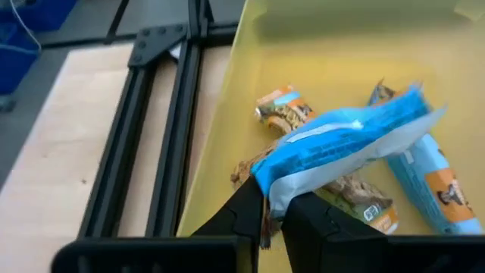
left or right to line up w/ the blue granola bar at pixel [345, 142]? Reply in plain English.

Pretty sure it's right.

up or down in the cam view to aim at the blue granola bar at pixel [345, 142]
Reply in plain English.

In the picture, up.

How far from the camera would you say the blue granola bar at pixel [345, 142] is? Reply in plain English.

0.095 meters or so.

